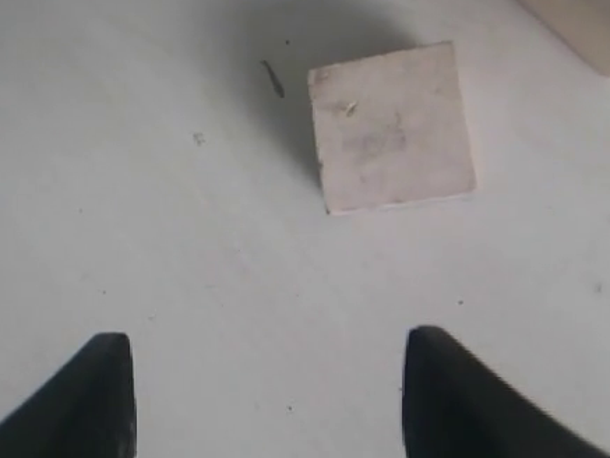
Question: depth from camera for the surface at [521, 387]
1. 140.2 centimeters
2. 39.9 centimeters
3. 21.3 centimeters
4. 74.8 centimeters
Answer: 3

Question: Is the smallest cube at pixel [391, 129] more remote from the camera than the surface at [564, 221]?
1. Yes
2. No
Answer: 2

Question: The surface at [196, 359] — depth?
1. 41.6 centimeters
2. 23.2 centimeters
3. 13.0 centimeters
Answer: 2

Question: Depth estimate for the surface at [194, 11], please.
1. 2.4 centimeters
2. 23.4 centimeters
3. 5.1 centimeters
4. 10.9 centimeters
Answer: 2

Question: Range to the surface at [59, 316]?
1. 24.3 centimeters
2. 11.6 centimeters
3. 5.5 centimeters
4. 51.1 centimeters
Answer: 1

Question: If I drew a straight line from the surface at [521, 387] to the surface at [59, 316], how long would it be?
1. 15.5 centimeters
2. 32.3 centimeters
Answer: 1

